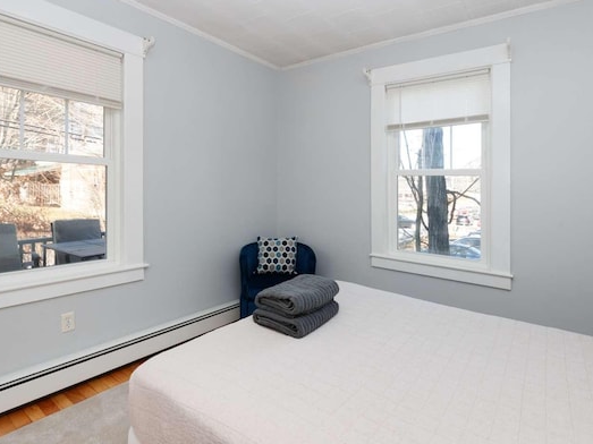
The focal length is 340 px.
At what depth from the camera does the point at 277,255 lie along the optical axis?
321 centimetres

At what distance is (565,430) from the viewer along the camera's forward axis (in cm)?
97

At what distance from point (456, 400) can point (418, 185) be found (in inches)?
84.1

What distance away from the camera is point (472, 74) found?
2.56m

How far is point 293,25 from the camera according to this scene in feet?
8.75

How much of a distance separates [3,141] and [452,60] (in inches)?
120

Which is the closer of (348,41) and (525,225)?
(525,225)

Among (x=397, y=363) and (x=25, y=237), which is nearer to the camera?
(x=397, y=363)

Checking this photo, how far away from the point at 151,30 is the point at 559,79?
114 inches

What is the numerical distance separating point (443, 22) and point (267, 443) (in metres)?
2.91

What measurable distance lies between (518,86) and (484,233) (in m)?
1.10

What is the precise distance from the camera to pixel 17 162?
2.11 metres

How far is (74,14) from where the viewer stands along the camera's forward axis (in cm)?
214

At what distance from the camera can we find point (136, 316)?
2596 millimetres

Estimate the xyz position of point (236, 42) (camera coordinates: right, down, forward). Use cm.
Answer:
(-53, -159, 302)

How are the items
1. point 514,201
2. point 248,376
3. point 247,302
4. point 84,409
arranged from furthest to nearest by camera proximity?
point 247,302
point 514,201
point 84,409
point 248,376

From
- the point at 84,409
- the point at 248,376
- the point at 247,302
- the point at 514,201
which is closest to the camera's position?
the point at 248,376

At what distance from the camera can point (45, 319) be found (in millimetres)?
2158

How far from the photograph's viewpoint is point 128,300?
100 inches

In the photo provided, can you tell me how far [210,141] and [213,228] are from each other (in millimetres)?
762

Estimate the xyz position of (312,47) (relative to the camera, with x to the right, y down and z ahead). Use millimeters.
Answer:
(147, -1583, 3060)

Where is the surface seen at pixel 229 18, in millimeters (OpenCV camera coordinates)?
(-503, -1545, 2594)
